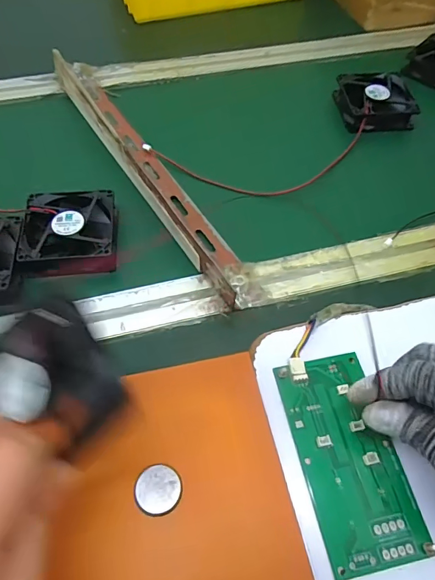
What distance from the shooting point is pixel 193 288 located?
1.258 ft

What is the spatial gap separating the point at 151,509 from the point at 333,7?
2.542 feet

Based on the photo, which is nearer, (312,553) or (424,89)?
(312,553)

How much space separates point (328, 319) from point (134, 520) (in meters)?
0.197

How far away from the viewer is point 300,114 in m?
0.567

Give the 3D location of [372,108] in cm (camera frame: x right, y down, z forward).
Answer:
(17.7, -20.7, 49.9)

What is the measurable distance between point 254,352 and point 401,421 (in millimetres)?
112

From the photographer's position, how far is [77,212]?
0.399 meters

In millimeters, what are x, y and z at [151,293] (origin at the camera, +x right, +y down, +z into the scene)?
(-57, 3, 380)

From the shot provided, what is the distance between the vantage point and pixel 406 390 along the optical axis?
257mm

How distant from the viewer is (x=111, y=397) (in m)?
0.202

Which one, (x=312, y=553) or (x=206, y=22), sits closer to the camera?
(x=312, y=553)

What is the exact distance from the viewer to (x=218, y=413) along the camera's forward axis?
30.6cm

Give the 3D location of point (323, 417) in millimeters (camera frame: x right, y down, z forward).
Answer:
(74, 89, 306)

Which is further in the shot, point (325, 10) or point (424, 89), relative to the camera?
point (325, 10)

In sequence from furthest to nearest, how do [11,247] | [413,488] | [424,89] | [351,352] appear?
[424,89] → [11,247] → [351,352] → [413,488]

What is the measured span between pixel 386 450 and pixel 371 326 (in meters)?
0.095

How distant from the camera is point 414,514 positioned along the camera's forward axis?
27.6 centimetres

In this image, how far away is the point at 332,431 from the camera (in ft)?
0.986

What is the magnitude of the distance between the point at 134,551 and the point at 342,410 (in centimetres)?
16.1

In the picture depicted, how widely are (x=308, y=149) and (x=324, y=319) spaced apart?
1.041 ft

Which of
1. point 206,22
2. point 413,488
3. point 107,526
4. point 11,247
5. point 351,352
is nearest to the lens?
point 107,526

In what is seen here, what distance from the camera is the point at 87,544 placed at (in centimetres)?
24.9
